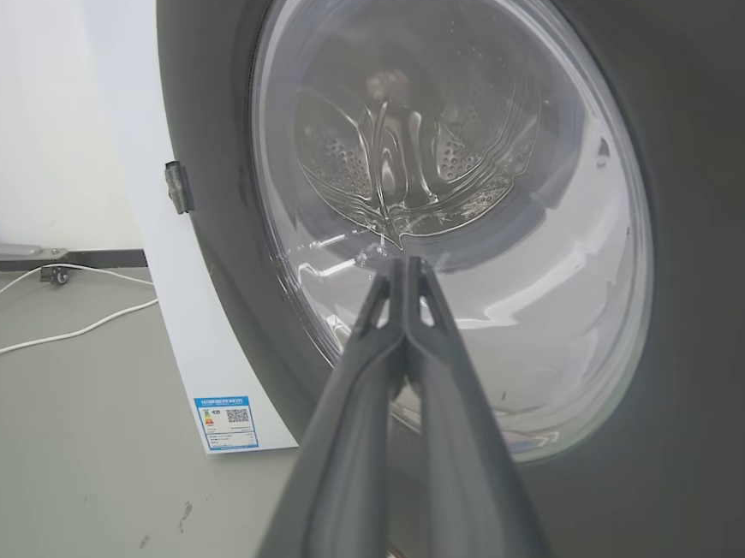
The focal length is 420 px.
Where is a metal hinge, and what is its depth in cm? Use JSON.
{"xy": [173, 169], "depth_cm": 36.8}
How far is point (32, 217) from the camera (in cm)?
95.3
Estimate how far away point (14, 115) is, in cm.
84.2
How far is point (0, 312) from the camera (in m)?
0.879
